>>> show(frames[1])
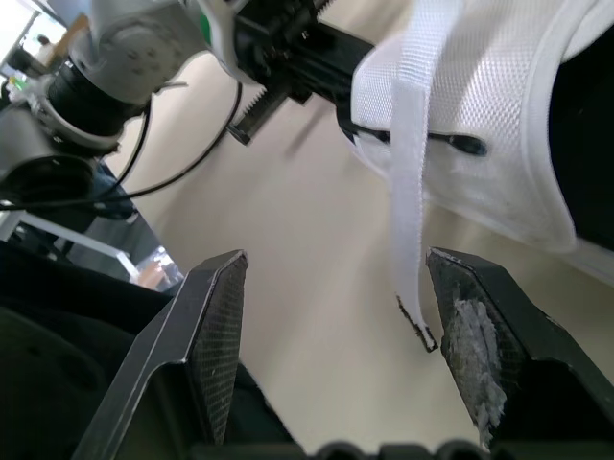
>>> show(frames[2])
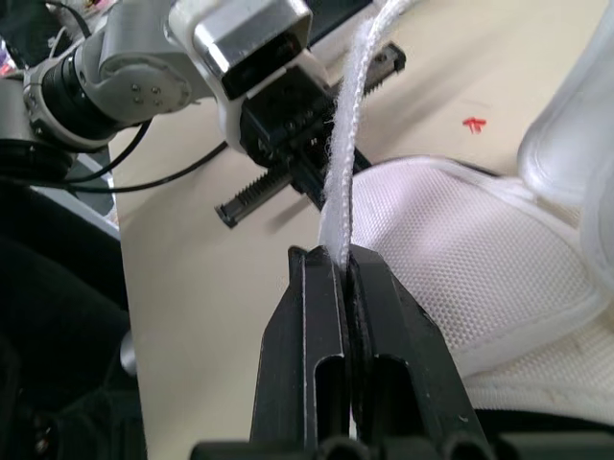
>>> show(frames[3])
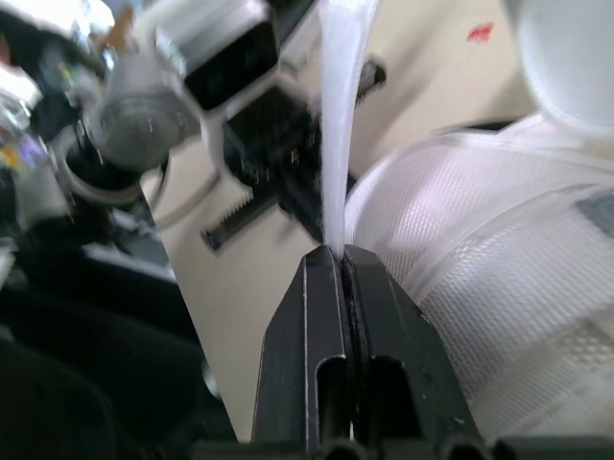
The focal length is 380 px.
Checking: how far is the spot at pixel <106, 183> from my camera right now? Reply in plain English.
The spot at pixel <106, 183> appears at a camera distance of 27.4 cm.

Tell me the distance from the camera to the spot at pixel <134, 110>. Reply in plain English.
The scene depth at the spot at pixel <134, 110> is 22.0 cm.

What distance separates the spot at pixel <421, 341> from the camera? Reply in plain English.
The distance between the camera and the spot at pixel <421, 341> comes out to 6.3 cm.

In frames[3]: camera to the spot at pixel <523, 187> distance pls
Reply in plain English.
The camera is separated from the spot at pixel <523, 187> by 9.9 cm.

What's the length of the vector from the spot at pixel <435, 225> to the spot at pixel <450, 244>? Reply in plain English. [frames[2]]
From the spot at pixel <435, 225> to the spot at pixel <450, 244> it is 1.0 cm.

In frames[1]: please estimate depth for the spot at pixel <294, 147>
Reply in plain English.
In camera coordinates, the spot at pixel <294, 147> has a depth of 29.6 cm.

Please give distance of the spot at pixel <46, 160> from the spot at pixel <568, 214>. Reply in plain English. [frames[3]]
Going straight from the spot at pixel <46, 160> to the spot at pixel <568, 214> covers 33.1 cm.

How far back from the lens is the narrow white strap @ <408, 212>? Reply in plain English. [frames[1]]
From where the picture was taken, the narrow white strap @ <408, 212> is about 12.0 cm away.

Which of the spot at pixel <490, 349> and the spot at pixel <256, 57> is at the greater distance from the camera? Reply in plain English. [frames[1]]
Of the spot at pixel <490, 349> and the spot at pixel <256, 57>, the more distant from the viewpoint is the spot at pixel <256, 57>.

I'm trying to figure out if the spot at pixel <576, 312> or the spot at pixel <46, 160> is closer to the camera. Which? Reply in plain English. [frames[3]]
The spot at pixel <576, 312> and the spot at pixel <46, 160> differ in depth, and the closer of them is the spot at pixel <576, 312>.

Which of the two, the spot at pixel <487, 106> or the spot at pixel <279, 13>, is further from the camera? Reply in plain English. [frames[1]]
Out of the spot at pixel <487, 106> and the spot at pixel <279, 13>, the one further from the camera is the spot at pixel <279, 13>.

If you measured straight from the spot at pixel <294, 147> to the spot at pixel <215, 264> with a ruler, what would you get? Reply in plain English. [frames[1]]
The estimated distance from the spot at pixel <215, 264> to the spot at pixel <294, 147> is 22.1 cm.

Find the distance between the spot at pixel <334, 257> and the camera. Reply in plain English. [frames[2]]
In camera coordinates, the spot at pixel <334, 257> has a depth of 8.7 cm.

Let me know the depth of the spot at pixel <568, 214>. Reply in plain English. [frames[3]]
The range from the camera to the spot at pixel <568, 214> is 8.5 cm.

